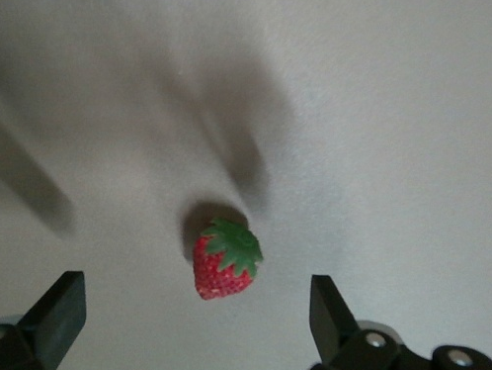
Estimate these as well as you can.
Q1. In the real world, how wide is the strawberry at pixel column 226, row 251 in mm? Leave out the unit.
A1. 30

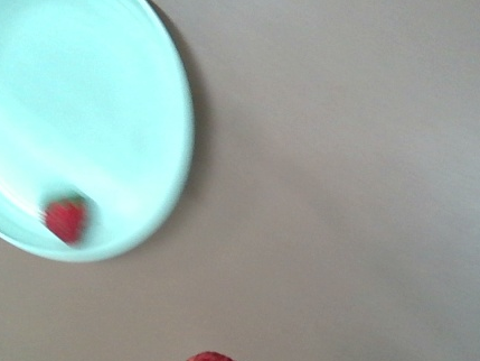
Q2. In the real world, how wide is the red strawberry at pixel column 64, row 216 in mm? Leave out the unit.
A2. 28

